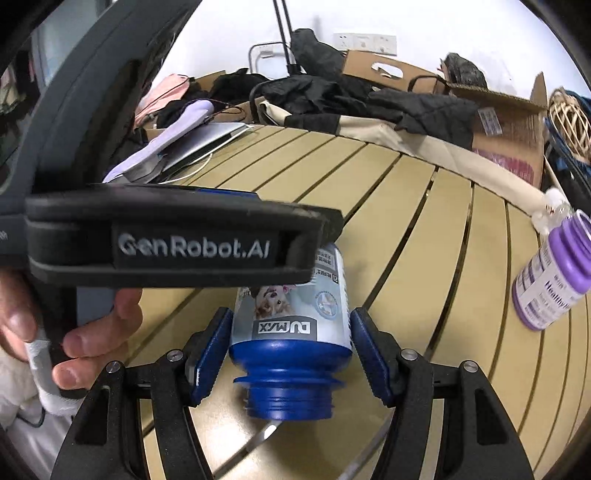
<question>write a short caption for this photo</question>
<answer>a handheld gripper works at a slatted table with a cluttered pile behind it.</answer>
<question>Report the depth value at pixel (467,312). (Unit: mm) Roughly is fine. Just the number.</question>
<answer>132</answer>
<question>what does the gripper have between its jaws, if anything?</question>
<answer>an upside-down blue and white bottle is between its jaws.</answer>
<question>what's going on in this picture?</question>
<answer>someone is using a black genrobot.ai gripper around an upside-down bottle with a blue cap end on a tan slatted table, with a purple and white bottle off to the right and bags, clothes and cardboard boxes at the back.</answer>
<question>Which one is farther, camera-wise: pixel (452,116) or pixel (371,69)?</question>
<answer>pixel (371,69)</answer>
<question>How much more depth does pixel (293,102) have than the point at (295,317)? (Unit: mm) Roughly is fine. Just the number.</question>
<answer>411</answer>
